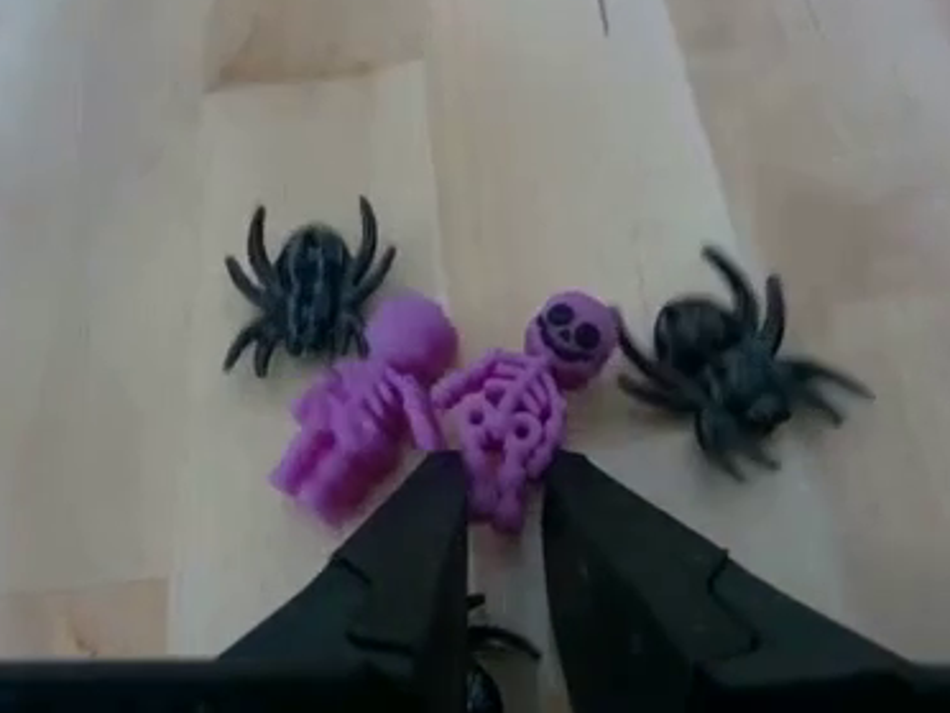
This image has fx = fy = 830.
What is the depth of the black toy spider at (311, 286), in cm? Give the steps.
True size ~ 2.3 cm
Opposite edges: (235, 285), (373, 288)
Apparent size = sqrt((373 - 235)**2 + (288 - 285)**2) = 138 px
Depth = focal length * true size / apparent size = 830 * 2.3 / 138 = 13.8 cm
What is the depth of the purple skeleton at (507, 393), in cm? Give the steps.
True size ~ 1.5 cm
Opposite edges: (462, 370), (564, 424)
Apparent size = sqrt((564 - 462)**2 + (424 - 370)**2) = 115 px
Depth = focal length * true size / apparent size = 830 * 1.5 / 115 = 10.8 cm
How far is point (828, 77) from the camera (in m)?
0.139
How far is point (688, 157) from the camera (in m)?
0.136
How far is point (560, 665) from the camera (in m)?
0.103
